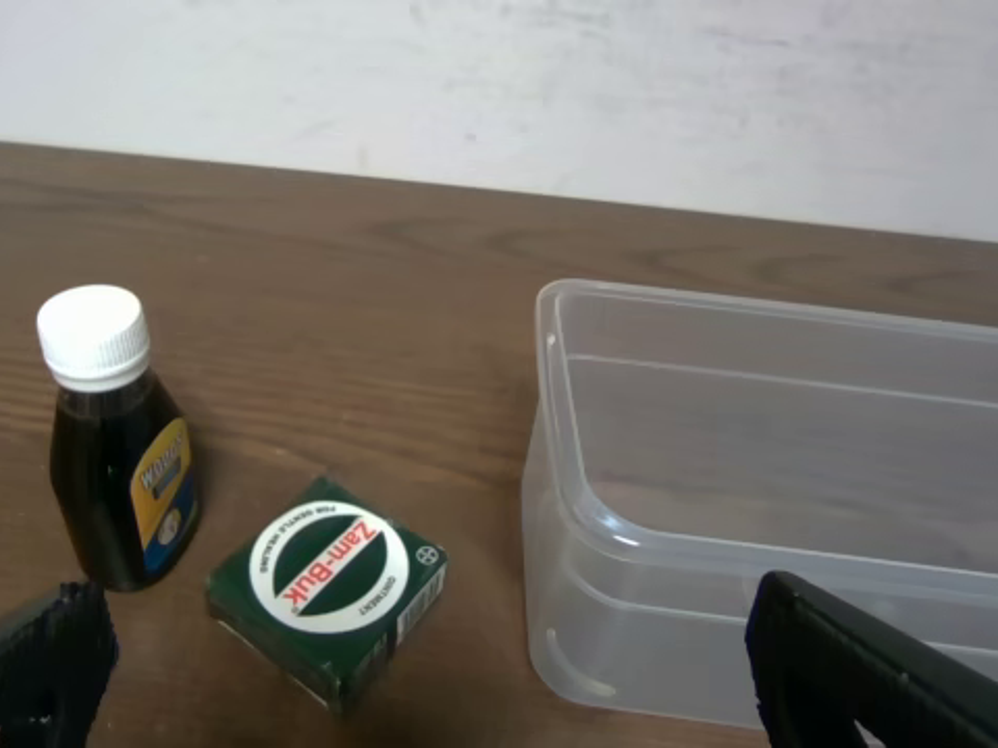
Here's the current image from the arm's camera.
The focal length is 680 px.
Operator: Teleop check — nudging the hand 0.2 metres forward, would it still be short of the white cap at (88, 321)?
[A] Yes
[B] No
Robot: B
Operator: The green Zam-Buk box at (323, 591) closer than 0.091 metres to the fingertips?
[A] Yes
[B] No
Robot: B
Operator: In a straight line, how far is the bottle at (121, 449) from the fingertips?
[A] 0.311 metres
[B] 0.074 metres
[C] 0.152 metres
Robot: C
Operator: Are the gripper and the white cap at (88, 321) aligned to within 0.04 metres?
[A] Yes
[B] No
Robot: B
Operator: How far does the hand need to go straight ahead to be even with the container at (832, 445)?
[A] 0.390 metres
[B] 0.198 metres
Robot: B
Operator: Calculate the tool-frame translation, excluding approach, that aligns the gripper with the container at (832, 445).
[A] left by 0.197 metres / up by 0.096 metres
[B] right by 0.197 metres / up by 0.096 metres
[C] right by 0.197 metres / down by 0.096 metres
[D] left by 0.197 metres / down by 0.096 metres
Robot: C
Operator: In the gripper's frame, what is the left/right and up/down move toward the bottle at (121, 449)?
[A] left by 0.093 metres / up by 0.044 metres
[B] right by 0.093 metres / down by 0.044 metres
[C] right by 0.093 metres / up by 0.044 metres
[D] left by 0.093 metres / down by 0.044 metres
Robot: D
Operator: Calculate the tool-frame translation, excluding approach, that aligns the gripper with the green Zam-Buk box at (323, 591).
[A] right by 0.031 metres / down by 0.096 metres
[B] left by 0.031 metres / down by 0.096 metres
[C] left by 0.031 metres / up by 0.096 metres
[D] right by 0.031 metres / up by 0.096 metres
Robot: B
